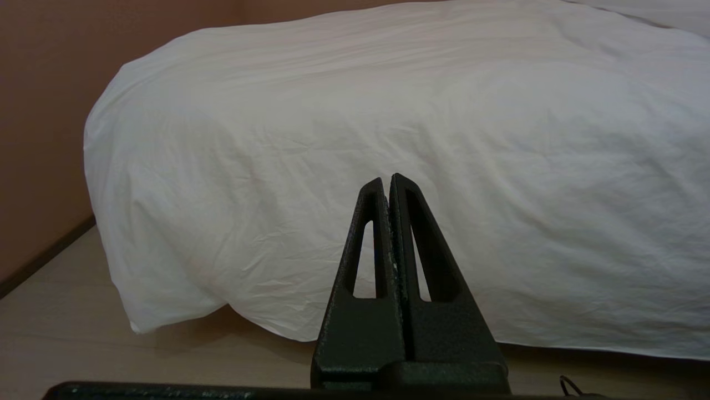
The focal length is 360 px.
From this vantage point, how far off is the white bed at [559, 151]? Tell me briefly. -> 52.8 cm or so.
